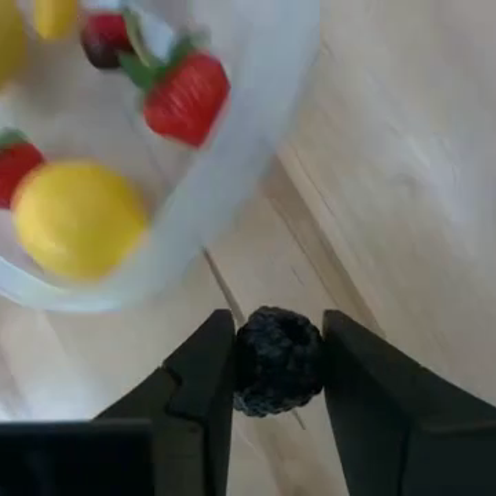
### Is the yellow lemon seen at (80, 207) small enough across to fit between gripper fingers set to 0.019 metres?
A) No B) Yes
A)

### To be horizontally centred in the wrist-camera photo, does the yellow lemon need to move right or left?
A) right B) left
A)

